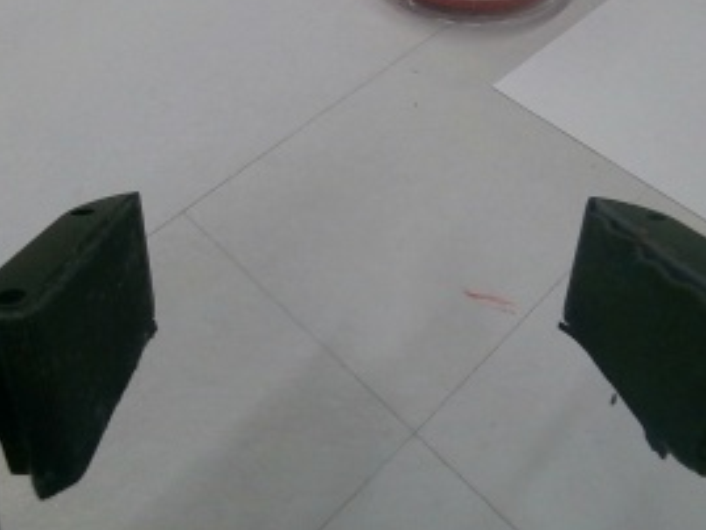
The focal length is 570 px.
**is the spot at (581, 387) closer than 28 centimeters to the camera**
yes

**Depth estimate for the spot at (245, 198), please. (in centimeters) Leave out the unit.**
17.0

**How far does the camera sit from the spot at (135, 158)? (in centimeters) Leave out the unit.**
17.9

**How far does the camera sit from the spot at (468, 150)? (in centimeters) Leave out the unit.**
18.0

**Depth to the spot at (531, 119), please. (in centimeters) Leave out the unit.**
18.8

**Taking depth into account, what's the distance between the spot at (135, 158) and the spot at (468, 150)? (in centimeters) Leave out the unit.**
10.5

